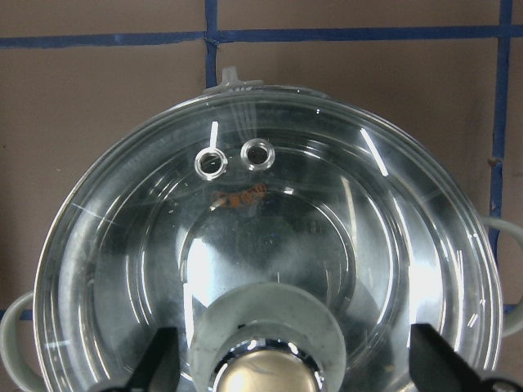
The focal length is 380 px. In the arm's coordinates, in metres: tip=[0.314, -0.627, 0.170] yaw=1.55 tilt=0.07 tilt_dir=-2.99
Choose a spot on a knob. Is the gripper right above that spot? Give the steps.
Knob: pixel (265, 376)
Going straight down, the gripper lands at: (291, 332)
Gap right in the image ~ -0.011 m
Gap up in the image ~ -0.007 m
Image right, in the arm's axes = (cos(yaw), sin(yaw)) = (cos(1.55), sin(1.55)) = (0.021, 1.000)
Image up, in the arm's axes = (-sin(yaw), cos(yaw)) = (-1.000, 0.021)
Move = gap right * image right + gap up * image up = -0.011 * (0.021, 1.000) + (-0.007) * (-1.000, 0.021) = (0.007, -0.011) m
Goal = tip + move = (0.314, -0.627) + (0.007, -0.011) = (0.321, -0.638) m
Distance to move = sqrt(0.007**2 + (-0.011)**2) = 0.013 m
Lined up (within 0.02 m)? 0.013 < 0.02, so yes
